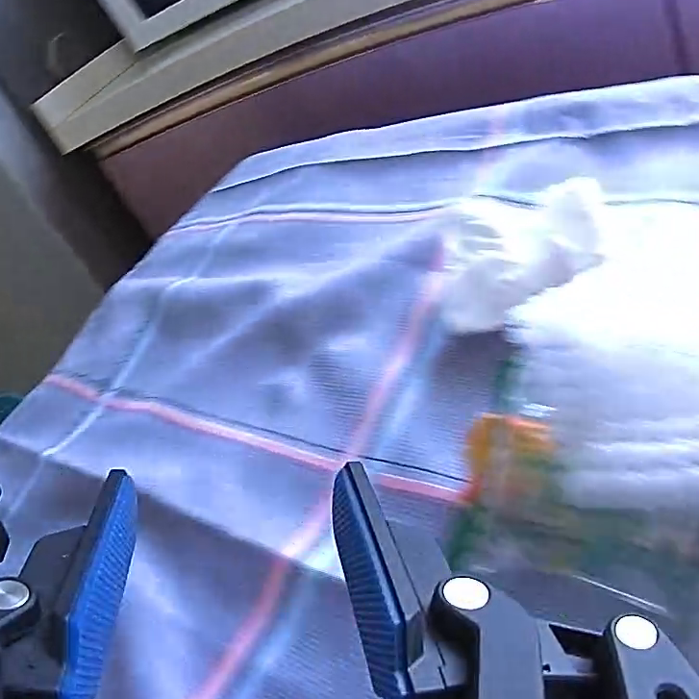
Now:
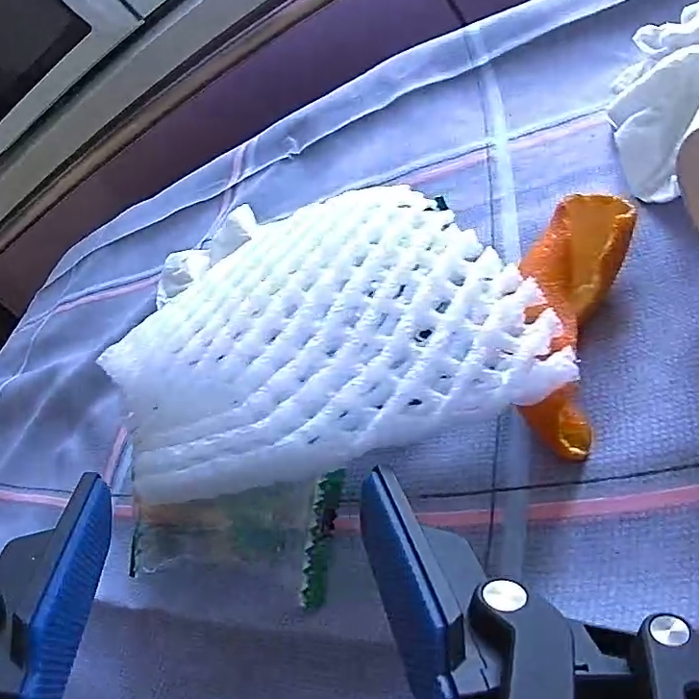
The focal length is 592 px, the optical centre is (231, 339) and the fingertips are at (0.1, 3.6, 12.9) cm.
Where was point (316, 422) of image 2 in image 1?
out of view
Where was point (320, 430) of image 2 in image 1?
out of view
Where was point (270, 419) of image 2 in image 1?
out of view
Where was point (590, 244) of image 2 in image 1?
out of view
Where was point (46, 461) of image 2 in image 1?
[247, 391]
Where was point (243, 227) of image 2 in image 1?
[582, 201]
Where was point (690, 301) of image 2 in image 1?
out of view
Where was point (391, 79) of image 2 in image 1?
[687, 99]
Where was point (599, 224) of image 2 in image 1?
out of view
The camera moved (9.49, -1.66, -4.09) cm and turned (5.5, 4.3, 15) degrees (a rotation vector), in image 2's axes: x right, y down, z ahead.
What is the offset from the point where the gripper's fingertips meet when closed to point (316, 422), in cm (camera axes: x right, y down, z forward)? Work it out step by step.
Same point in image 1: out of view, so can't triangulate
Estimated depth ≈ 13.0 cm
Right of the camera = (x - centre x) × depth / focal length = (316 - 231) × 13.0 / 592 = 1.9 cm
Down from the camera = (y - centre y) × depth / focal length = (422 - 339) × 13.0 / 592 = 1.8 cm
From the fingertips = (right, down, depth) - fingertips = (1.9, 1.8, 13.0) - (0.1, 3.6, 12.9) = (1.8, -1.8, 0.1) cm
Between the fingers? maybe
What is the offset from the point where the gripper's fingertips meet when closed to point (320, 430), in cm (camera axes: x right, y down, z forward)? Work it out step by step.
Same point in image 1: out of view, so can't triangulate
Estimated depth ≈ 12.9 cm
Right of the camera = (x - centre x) × depth / focal length = (320 - 231) × 12.9 / 592 = 1.9 cm
Down from the camera = (y - centre y) × depth / focal length = (430 - 339) × 12.9 / 592 = 2.0 cm
From the fingertips = (right, down, depth) - fingertips = (1.9, 2.0, 12.9) - (0.1, 3.6, 12.9) = (1.8, -1.6, 0.0) cm
Between the fingers? maybe
